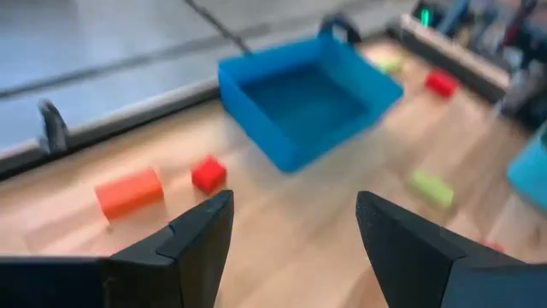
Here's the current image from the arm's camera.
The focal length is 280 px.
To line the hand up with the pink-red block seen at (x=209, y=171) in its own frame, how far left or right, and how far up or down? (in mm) You'd move 87 mm to the left and 71 mm down.
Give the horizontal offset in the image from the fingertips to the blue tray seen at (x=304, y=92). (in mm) 41 mm to the right, roughly.
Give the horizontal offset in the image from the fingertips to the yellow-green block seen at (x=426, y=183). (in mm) 209 mm to the right, roughly.
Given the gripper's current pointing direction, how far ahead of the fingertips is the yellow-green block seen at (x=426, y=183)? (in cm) Still 26.9 cm.
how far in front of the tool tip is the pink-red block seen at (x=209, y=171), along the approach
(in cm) About 20.0 cm along the axis.
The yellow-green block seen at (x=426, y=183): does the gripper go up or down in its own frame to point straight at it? You'd move down.
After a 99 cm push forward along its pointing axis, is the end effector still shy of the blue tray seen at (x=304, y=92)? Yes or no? No
